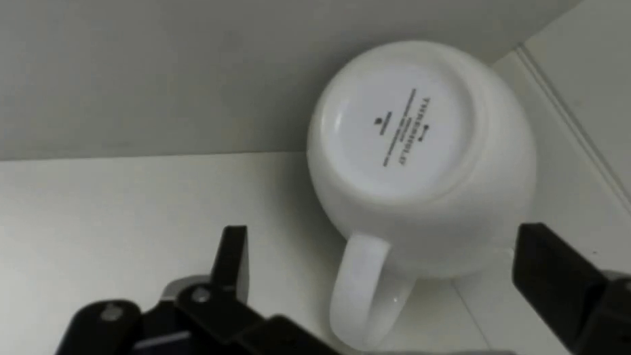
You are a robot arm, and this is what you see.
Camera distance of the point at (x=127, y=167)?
17.6 centimeters
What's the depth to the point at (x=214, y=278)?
12.4 centimeters
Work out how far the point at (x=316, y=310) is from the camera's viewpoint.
21.9 centimeters
